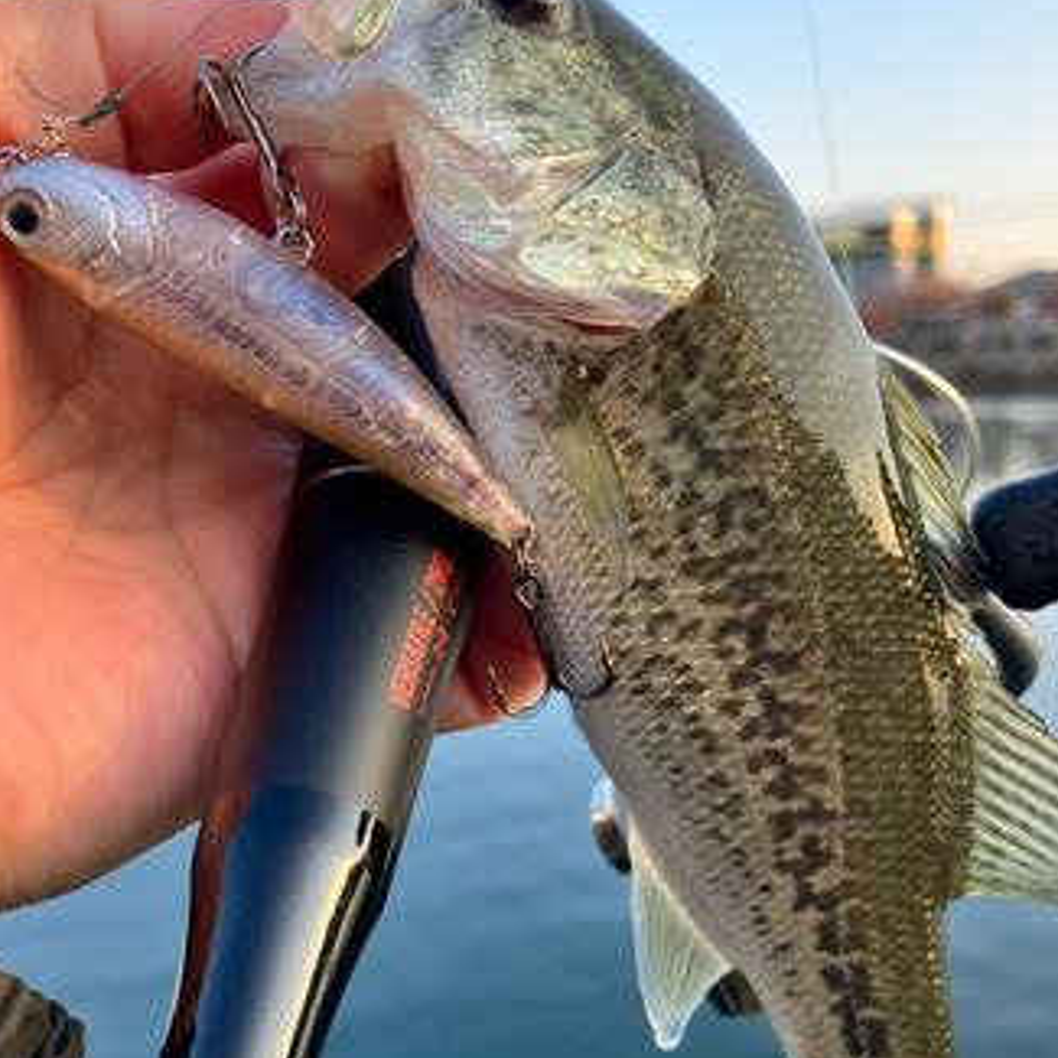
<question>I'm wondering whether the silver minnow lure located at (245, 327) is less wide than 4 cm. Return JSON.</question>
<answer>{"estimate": true}</answer>
